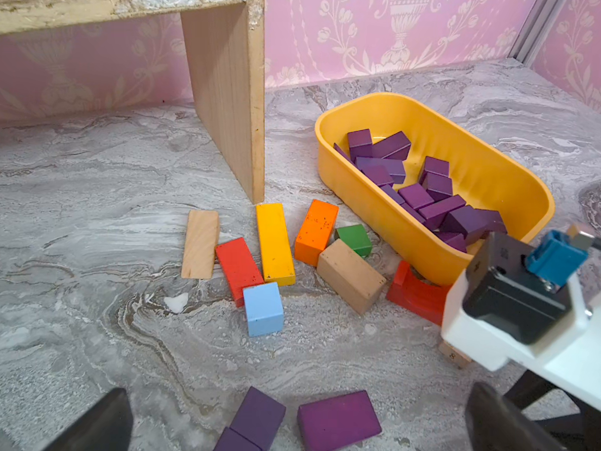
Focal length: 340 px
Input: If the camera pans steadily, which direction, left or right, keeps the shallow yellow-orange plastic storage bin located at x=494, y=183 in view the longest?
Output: right
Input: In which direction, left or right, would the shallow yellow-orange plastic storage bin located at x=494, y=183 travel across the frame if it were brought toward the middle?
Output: left
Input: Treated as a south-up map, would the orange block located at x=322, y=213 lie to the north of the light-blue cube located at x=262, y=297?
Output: no
